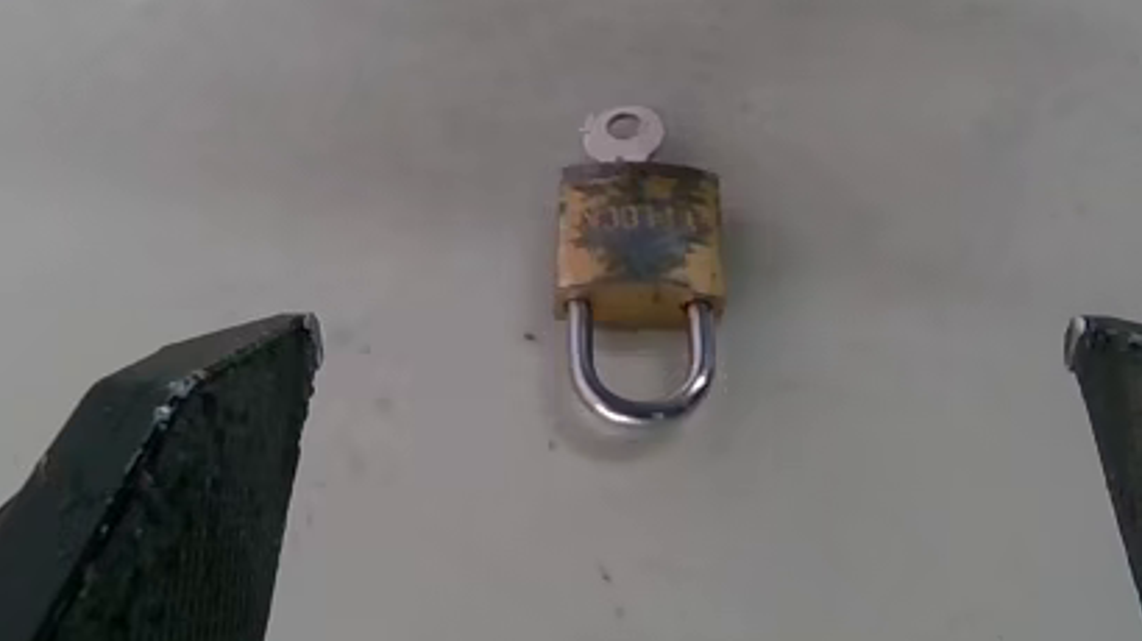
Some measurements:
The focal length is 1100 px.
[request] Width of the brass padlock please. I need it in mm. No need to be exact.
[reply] ~23mm
